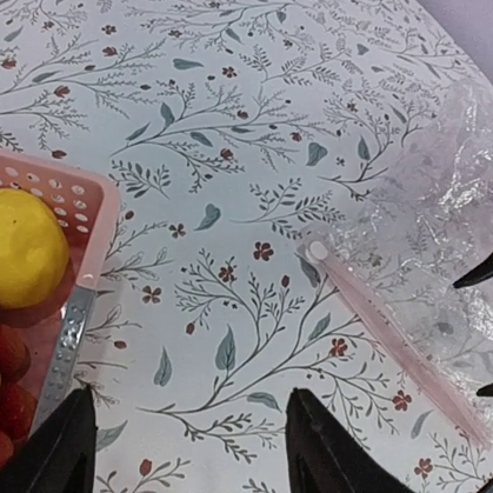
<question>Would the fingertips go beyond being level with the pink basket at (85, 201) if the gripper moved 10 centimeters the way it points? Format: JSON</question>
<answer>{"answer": false}</answer>
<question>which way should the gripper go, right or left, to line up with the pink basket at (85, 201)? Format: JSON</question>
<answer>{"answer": "left"}</answer>
